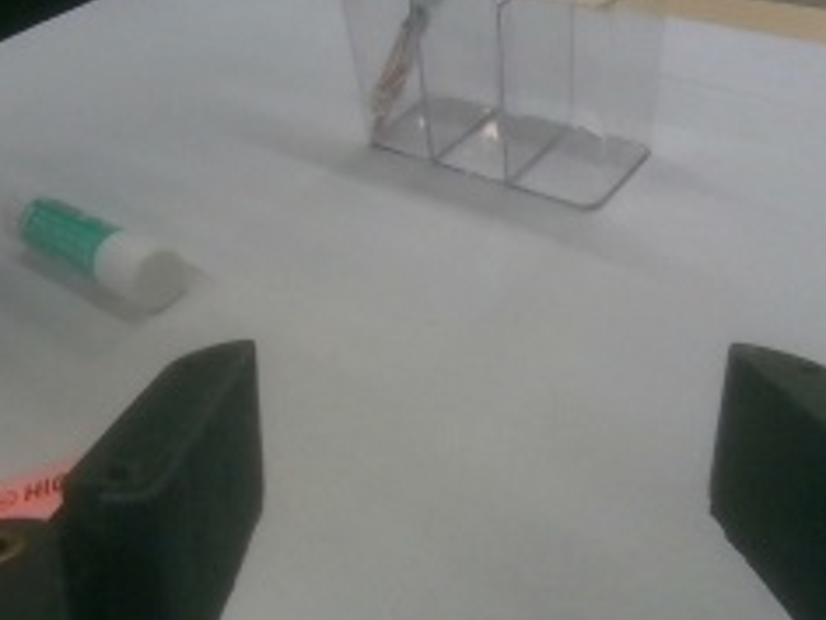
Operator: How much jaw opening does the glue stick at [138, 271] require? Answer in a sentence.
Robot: The real-world width of the glue stick at [138, 271] is close to 2.3 centimeters.
